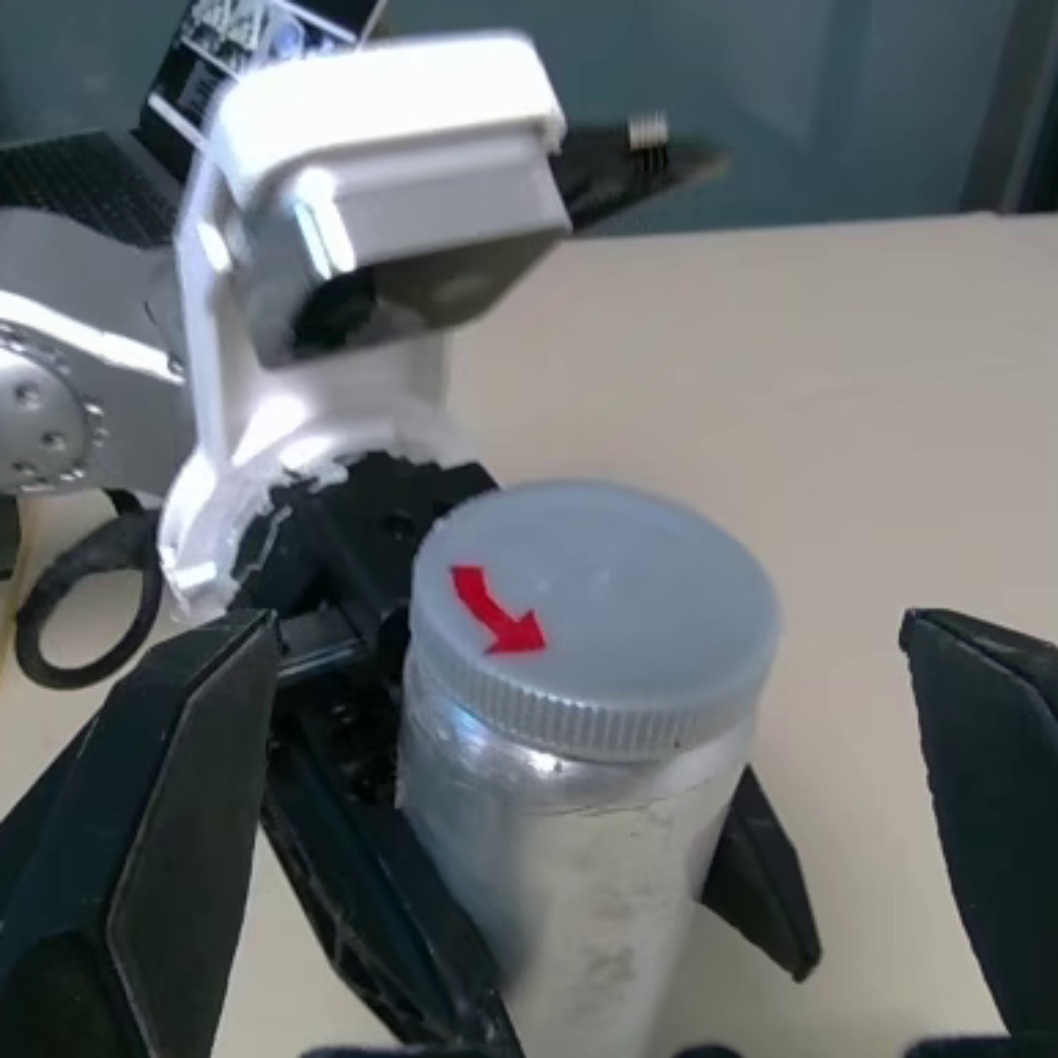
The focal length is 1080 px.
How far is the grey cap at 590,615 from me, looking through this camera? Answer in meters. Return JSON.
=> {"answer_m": 0.147}
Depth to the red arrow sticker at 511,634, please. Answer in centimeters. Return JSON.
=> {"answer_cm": 14.3}
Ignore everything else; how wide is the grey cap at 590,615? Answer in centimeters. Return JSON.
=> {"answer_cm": 5.0}
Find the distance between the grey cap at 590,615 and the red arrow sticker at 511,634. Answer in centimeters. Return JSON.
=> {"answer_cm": 1.2}
